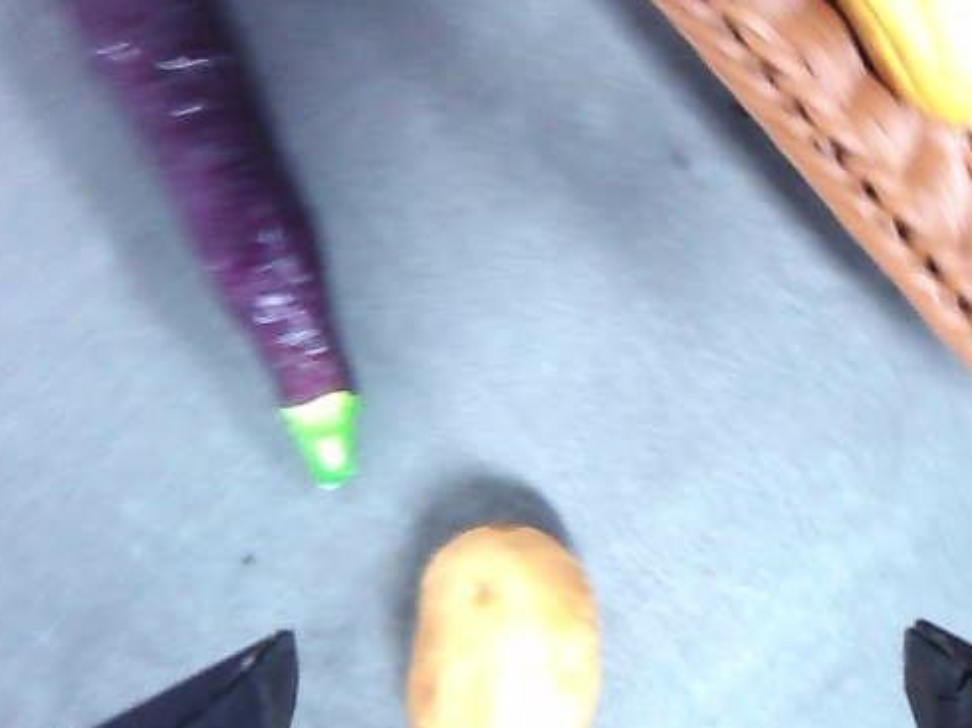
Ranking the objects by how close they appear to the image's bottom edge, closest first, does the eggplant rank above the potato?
no
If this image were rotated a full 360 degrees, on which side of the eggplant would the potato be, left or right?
right
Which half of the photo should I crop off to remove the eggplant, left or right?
left
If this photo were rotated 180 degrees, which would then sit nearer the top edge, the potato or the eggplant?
the potato
